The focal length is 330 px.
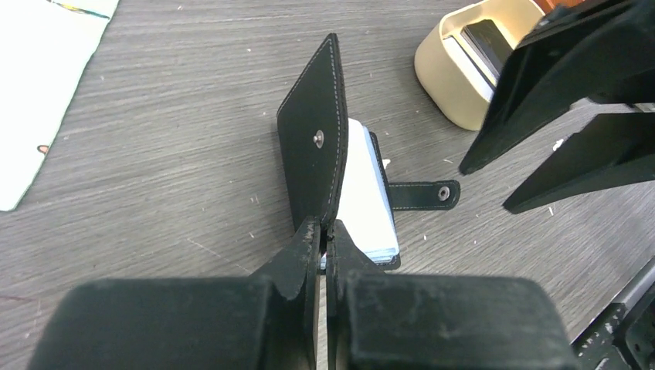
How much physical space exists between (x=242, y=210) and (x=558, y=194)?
0.179 metres

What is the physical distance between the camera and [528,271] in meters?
0.276

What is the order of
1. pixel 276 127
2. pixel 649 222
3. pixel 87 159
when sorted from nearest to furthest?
pixel 87 159 → pixel 276 127 → pixel 649 222

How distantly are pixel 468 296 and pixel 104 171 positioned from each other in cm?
19.8

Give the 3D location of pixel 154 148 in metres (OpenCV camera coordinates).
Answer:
(-0.100, -0.023, 0.192)

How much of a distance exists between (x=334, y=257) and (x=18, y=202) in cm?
16.2

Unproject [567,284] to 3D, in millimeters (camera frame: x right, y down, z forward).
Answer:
(211, 85, 290)

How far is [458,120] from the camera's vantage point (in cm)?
29.1

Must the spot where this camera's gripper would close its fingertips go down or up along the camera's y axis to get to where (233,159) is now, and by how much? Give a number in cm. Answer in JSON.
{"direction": "up", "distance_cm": 3.5}

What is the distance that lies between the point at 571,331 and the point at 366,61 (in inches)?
11.15

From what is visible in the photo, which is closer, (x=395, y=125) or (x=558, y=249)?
(x=395, y=125)

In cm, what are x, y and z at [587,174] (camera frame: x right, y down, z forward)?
(13.2, -0.6, 16.8)

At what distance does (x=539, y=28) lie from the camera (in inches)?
7.06

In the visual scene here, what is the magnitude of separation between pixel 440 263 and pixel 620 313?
204 millimetres

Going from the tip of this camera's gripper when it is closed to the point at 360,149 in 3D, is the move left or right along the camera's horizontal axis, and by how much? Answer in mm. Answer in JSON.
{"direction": "right", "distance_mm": 25}

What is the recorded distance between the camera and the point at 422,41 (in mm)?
327

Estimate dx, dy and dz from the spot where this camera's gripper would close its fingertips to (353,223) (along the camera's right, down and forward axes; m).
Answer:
(0.018, 0.005, 0.056)

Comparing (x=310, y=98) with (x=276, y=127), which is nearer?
(x=310, y=98)

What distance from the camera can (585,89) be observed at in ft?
0.455

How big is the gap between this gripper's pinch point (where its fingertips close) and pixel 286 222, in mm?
63

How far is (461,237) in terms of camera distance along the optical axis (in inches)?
10.25

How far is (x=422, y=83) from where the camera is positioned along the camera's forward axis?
294 millimetres

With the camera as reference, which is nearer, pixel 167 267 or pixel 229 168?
pixel 167 267

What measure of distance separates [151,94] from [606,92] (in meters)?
0.257

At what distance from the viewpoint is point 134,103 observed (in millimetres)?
196

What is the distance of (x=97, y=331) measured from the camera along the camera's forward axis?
31mm

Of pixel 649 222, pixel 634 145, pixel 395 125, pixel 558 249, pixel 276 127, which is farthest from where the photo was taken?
pixel 649 222
